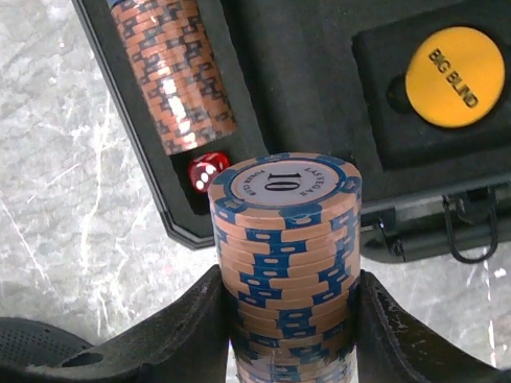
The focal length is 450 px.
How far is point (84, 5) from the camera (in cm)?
20.8
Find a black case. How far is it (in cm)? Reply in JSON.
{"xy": [317, 34], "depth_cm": 21.8}
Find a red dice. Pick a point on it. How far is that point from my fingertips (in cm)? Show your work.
Where the fingertips would meet: pixel (299, 278), depth ~ 14.9 cm
Red dice: pixel (212, 162), depth ~ 24.0 cm
Forward = object depth - fingertip depth = 24.0 - 14.9 = 9.1 cm
Right of the fingertips ~ -5.0 cm
Down from the fingertips ~ -5.1 cm
Straight-line distance = sqrt(forward**2 + right**2 + down**2) = sqrt(9.1**2 + (-5.0)**2 + (-5.1)**2) = 11.6 cm
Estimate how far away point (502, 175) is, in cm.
22.1
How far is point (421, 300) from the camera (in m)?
0.313
